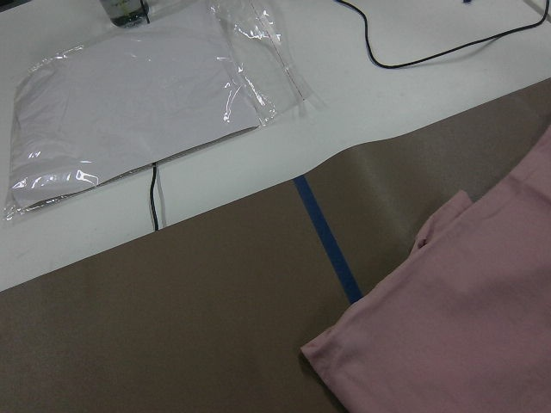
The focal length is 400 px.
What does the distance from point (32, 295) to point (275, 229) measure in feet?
0.675

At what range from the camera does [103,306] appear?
1.012 feet

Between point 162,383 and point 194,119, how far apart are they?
35.4cm

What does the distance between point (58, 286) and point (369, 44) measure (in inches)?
19.10

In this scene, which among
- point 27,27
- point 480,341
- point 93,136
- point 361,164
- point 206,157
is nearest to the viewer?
point 480,341

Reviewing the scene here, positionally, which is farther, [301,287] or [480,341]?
[301,287]

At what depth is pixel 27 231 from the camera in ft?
1.603

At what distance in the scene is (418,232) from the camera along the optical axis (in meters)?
0.295

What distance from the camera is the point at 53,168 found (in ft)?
1.731

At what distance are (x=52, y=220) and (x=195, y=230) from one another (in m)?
0.262

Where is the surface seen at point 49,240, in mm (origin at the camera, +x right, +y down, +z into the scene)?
(-269, 38, 476)

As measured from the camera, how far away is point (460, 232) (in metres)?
0.289

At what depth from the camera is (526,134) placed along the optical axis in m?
0.322

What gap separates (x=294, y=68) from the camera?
0.558m

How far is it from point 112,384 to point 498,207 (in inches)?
11.94

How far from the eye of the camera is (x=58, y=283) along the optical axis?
32.7 centimetres

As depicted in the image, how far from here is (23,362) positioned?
297 mm

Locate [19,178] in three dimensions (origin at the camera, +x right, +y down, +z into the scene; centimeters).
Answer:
(-33.9, -4.0, 52.8)

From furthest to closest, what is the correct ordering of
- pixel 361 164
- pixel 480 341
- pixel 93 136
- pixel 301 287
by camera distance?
1. pixel 93 136
2. pixel 361 164
3. pixel 301 287
4. pixel 480 341

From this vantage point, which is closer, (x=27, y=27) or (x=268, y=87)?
(x=268, y=87)

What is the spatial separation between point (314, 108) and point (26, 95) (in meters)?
0.450

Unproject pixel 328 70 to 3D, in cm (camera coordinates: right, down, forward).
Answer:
(7.2, -18.8, 54.5)

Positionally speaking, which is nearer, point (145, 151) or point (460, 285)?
point (460, 285)
